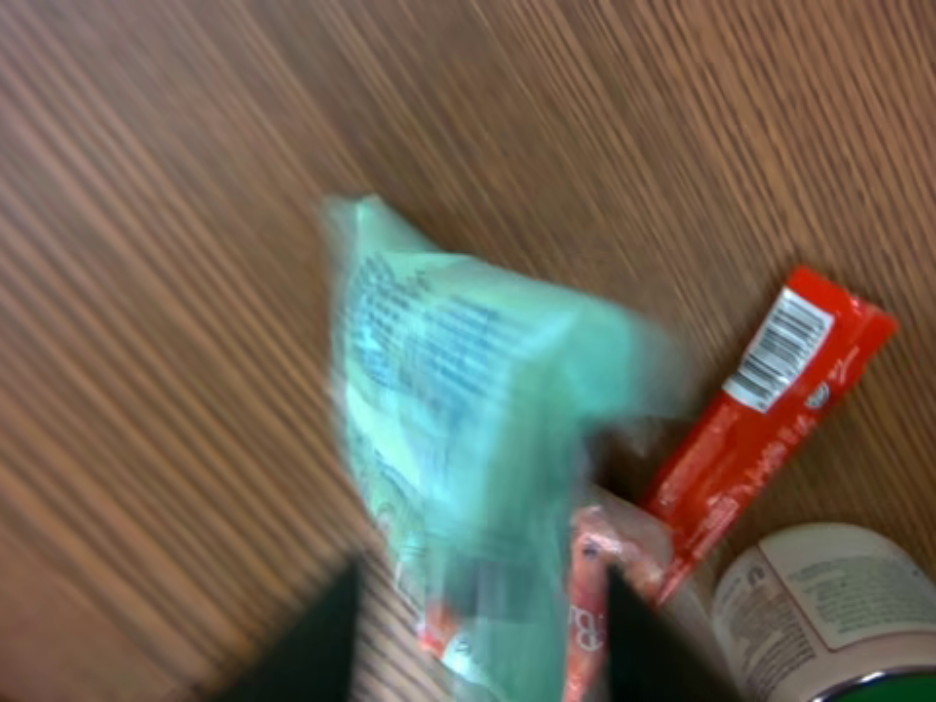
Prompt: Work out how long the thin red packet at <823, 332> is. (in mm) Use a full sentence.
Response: The estimated length of the thin red packet at <823, 332> is 84 mm.

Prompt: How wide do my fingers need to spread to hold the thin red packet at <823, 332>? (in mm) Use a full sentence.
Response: The real width of the thin red packet at <823, 332> is roughly 26 mm.

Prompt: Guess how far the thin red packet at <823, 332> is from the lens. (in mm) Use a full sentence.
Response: The photo places the thin red packet at <823, 332> at a depth of 170 mm.

